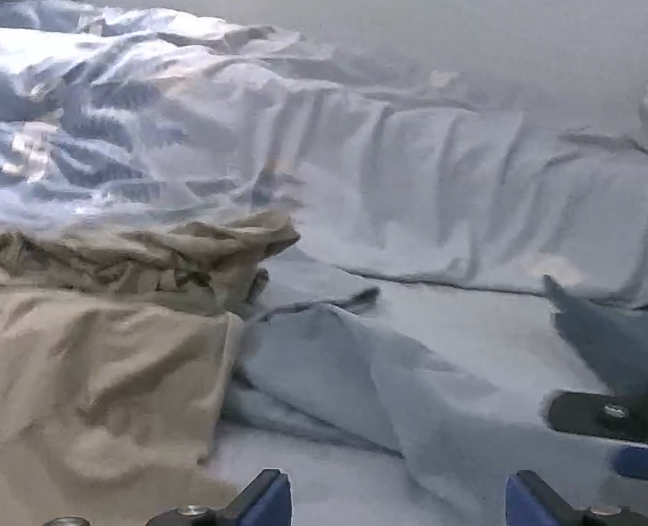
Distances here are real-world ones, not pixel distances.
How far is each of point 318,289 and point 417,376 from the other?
0.240 m

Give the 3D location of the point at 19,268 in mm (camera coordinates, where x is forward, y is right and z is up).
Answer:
(454, -264, 4)

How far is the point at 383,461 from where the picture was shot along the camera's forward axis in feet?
1.209

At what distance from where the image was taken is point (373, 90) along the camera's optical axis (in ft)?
3.610

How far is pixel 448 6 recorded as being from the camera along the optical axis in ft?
4.452

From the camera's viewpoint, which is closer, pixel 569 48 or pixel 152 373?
pixel 152 373

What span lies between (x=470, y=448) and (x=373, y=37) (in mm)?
1224

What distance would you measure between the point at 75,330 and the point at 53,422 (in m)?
0.077

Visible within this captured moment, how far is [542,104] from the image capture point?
1205 millimetres

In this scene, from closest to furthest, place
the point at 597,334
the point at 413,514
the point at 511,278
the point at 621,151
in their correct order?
the point at 413,514 < the point at 597,334 < the point at 511,278 < the point at 621,151

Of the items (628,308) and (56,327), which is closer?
(56,327)

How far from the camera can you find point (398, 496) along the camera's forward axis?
0.339 meters

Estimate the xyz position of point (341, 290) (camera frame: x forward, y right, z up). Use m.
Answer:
(0.595, 0.018, -0.028)

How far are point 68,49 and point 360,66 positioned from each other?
58.8 cm

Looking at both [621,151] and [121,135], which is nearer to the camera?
[121,135]

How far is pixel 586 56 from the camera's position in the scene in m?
1.447

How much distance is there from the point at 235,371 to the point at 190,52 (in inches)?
29.94

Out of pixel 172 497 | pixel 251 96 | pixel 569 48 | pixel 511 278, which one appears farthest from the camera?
pixel 569 48

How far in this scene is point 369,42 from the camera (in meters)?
1.366

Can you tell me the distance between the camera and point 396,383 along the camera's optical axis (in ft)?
1.200

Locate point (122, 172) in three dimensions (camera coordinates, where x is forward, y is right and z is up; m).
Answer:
(0.780, -0.284, 0.132)

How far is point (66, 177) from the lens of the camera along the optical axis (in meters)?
0.747

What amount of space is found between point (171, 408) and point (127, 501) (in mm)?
79
